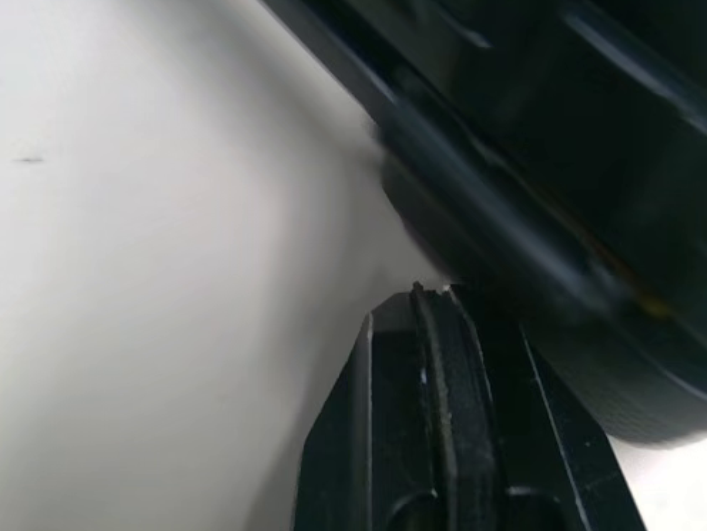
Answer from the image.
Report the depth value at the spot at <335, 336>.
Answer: Approximately 97 mm.
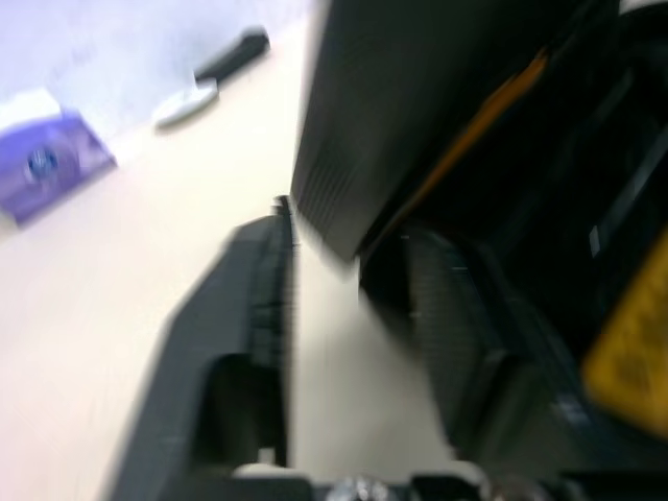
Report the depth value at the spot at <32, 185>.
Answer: Approximately 447 mm.
